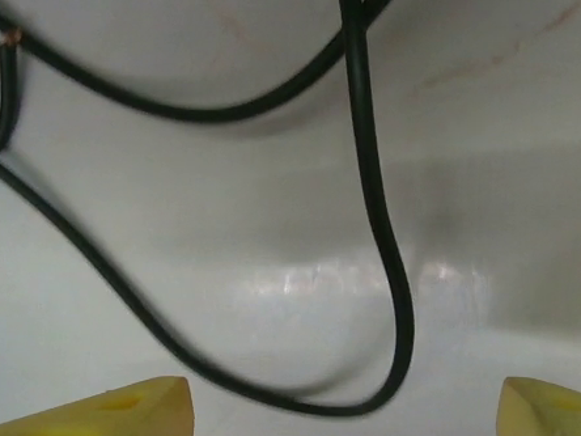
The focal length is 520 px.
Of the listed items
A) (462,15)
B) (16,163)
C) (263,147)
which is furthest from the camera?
(16,163)

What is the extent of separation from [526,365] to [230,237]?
69 mm

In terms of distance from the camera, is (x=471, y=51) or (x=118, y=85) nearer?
(x=471, y=51)

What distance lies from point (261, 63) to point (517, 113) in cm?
4.7

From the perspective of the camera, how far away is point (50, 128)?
0.117 m

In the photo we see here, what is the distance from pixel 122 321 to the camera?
0.440ft

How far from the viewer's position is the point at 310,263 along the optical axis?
0.110m

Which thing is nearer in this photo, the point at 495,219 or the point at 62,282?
the point at 495,219

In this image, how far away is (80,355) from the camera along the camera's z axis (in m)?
0.144

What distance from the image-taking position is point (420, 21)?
8.5 centimetres

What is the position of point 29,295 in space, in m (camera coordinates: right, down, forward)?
(-0.068, 0.020, 0.140)

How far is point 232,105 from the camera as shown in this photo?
3.98 inches

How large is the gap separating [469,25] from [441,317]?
5.8cm

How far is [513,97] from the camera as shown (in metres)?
0.085

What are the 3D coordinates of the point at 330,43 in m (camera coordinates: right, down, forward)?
(0.007, -0.031, 0.090)

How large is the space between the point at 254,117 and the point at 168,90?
1.8 cm

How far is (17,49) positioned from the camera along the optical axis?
0.111m

